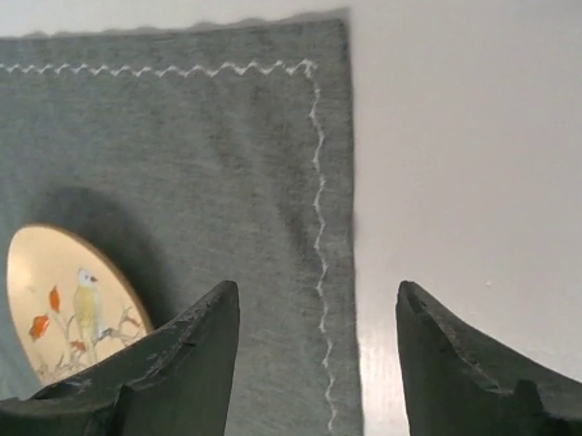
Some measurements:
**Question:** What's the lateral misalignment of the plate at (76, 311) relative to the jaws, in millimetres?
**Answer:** 203 millimetres left

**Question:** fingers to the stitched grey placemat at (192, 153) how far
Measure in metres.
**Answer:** 0.185 metres

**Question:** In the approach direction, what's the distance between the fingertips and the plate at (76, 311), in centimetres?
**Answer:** 13.4 centimetres

